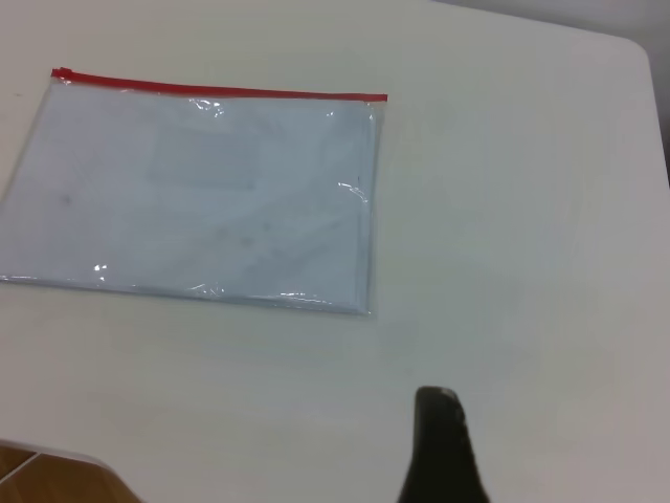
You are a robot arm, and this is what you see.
Subtracting the depth of the surface at column 118, row 342 from that of the surface at column 192, row 72 gives 15 cm.
Measured from the camera, the surface at column 610, row 330 is 52 cm away.
The Euclidean distance from the surface at column 162, row 16 to the surface at column 217, row 307 measures 34 cm.
The estimated depth of the surface at column 217, row 307 from the camera is 50 cm.
The surface at column 378, row 25 sits 68 cm from the camera.
The range from the camera to the surface at column 397, row 60 is 66 cm.
The depth of the surface at column 162, row 16 is 66 cm.
A straight line from the surface at column 118, row 342 to the surface at column 397, row 60 would be 39 cm long.
